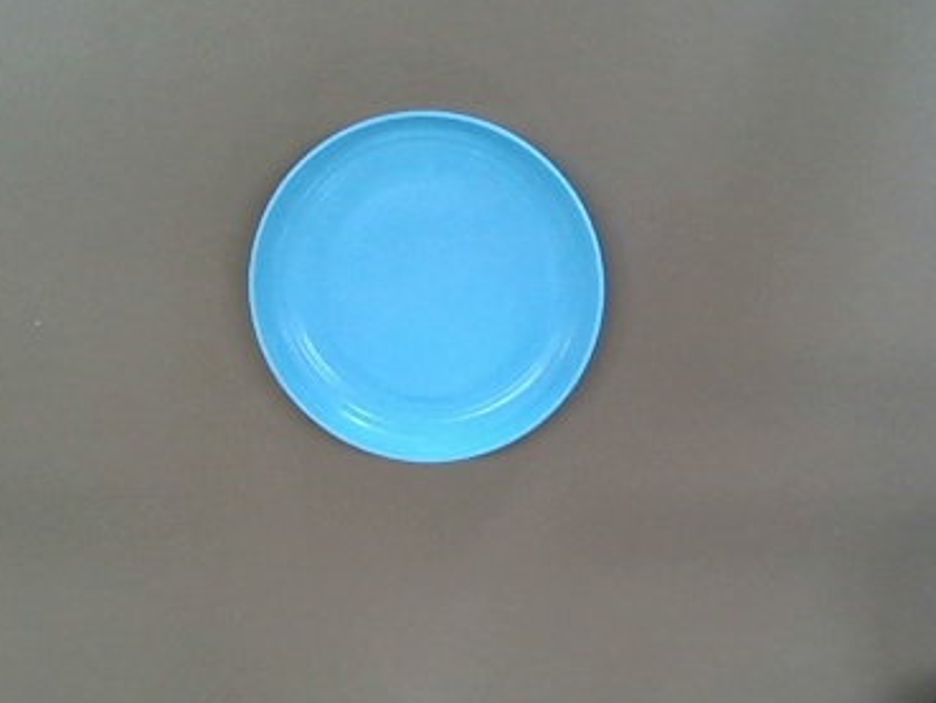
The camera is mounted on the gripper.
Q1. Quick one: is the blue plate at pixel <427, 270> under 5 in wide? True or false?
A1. false

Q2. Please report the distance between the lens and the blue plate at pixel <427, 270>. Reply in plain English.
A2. The range from the camera to the blue plate at pixel <427, 270> is 56.6 cm.

